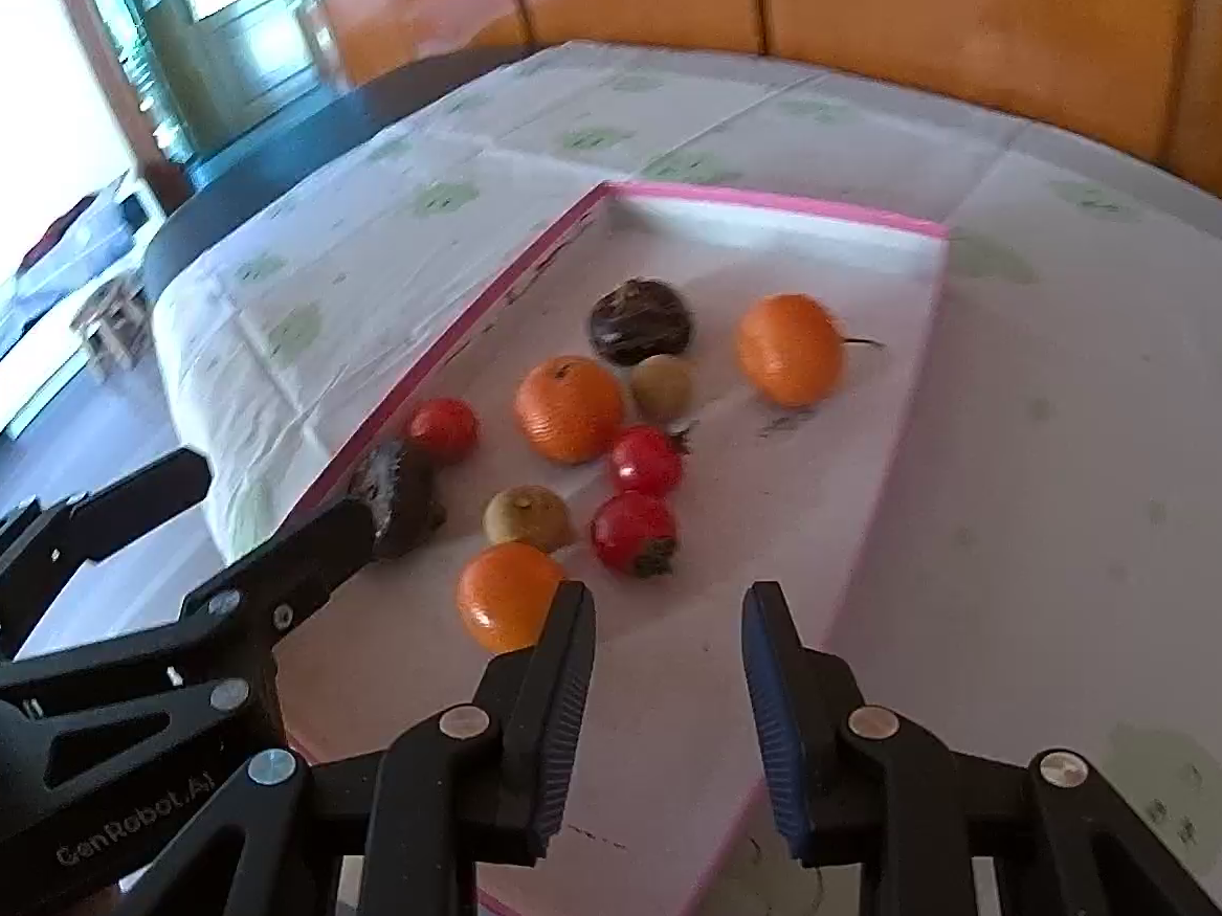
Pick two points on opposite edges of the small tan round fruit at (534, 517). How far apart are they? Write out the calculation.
Actual span ≈ 2.9 cm
Edges: (485, 509), (571, 523)
Span in pixels = sqrt((571 - 485)^2 + (523 - 509)^2) = 87 px
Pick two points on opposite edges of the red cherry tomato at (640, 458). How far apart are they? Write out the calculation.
Actual span ≈ 2.5 cm
Edges: (610, 453), (683, 465)
Span in pixels = sqrt((683 - 610)^2 + (465 - 453)^2) = 74 px
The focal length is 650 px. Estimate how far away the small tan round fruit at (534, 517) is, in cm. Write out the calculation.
Depth = focal length * actual span / span in pixels = 650 * 2.9 / 87 = 21.7 cm
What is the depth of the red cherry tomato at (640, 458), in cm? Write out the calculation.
Depth = focal length * actual span / span in pixels = 650 * 2.5 / 74 = 22.0 cm
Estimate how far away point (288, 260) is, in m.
0.431
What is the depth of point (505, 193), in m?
0.416
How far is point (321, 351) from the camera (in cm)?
33.2
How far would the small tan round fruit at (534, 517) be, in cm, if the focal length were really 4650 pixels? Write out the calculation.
Depth = focal length * actual span / span in pixels = 4650 * 2.9 / 87 = 155.0 cm
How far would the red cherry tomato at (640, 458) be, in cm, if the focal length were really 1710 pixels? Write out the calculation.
Depth = focal length * actual span / span in pixels = 1710 * 2.5 / 74 = 57.8 cm
